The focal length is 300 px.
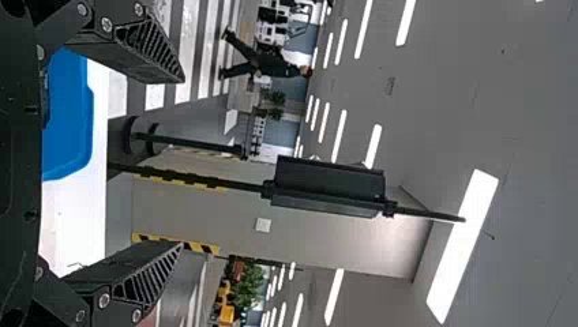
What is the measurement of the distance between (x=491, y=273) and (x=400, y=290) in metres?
1.304

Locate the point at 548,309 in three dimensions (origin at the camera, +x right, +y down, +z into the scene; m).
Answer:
(1.345, 0.768, 1.520)

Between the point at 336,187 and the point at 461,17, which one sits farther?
the point at 461,17

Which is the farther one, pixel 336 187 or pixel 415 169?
pixel 415 169

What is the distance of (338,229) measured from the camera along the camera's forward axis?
2.712 meters

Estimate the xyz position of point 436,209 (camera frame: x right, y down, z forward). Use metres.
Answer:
(1.345, 0.428, 2.678)

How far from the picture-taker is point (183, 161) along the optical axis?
9.398ft

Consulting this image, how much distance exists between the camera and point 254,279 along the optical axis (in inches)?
411.35

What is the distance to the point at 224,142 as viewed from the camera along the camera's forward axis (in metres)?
7.341

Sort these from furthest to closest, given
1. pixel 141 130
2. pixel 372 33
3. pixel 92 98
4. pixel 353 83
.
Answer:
1. pixel 353 83
2. pixel 372 33
3. pixel 141 130
4. pixel 92 98

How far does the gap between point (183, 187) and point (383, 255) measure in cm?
195.0

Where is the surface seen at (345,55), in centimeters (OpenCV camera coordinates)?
(150.3, -287.6, 787.8)

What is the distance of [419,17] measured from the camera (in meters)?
3.876

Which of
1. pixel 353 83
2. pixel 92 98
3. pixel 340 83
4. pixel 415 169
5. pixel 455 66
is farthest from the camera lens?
pixel 340 83

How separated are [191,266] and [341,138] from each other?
414.8 cm

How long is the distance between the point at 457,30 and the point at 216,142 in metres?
4.718

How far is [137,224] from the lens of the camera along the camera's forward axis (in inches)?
103.50

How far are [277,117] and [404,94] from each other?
8498 millimetres

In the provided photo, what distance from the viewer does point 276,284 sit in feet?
34.115

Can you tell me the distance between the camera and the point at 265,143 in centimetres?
1221.4

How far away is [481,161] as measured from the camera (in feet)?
7.286

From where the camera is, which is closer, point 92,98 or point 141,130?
point 92,98

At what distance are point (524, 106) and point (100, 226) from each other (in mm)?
2396
